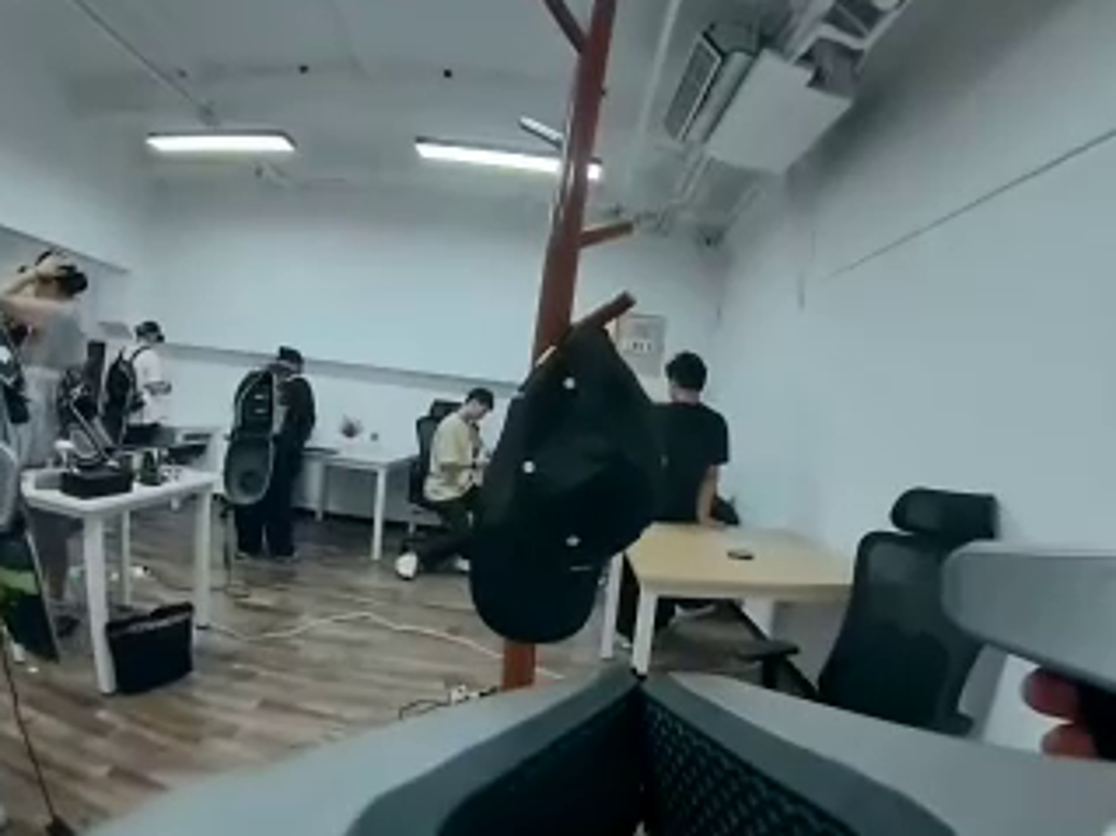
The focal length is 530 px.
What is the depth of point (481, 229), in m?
4.444
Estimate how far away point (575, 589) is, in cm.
45.9
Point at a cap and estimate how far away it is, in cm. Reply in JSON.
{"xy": [575, 473], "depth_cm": 39.0}
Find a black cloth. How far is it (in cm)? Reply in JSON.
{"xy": [690, 428], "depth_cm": 261.1}
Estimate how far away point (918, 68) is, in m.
2.068
